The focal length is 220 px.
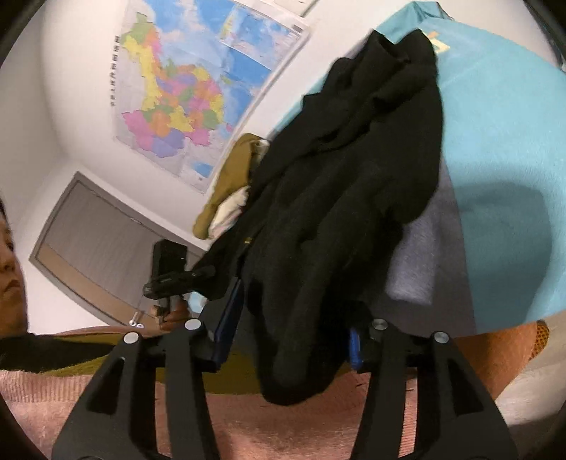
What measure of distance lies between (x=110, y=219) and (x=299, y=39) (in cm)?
176.4

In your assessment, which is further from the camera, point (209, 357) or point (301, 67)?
point (301, 67)

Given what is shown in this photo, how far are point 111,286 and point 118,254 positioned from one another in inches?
10.12

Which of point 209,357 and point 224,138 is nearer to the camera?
point 209,357

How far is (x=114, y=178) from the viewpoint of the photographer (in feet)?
4.047

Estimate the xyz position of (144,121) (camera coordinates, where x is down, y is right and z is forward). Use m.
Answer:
(-0.455, -0.590, 0.716)

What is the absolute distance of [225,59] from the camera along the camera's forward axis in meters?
0.465

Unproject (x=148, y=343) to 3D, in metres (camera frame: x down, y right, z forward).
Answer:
(0.047, -0.055, 0.068)

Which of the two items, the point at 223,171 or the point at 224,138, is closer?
the point at 223,171

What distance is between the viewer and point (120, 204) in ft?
4.679

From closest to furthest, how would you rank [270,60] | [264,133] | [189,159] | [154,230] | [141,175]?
[270,60]
[264,133]
[189,159]
[141,175]
[154,230]

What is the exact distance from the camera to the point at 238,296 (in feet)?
0.336

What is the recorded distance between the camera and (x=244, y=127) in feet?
2.219

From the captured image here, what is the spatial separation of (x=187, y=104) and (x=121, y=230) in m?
1.304

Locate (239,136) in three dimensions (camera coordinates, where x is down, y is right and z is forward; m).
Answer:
(-0.320, -0.155, 0.715)

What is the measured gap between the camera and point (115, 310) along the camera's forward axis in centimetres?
116.8

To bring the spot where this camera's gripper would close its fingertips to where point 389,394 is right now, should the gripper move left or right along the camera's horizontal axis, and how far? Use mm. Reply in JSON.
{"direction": "right", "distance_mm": 29}

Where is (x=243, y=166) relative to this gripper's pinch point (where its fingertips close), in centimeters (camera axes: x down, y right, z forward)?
(-20.1, -10.8, 43.6)

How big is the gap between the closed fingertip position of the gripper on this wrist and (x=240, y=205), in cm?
44.4

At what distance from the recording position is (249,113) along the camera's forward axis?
62.1cm

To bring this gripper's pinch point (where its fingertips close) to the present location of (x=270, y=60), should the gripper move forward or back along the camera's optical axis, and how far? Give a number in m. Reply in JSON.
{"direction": "forward", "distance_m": 0.322}

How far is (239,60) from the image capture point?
1.520 ft

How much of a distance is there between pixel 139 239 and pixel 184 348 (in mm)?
1791

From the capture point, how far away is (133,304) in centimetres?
129.6

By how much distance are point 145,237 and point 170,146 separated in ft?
3.288

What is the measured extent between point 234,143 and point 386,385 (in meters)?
0.817

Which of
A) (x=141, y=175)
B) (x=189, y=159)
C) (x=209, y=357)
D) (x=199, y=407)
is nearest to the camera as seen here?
(x=199, y=407)
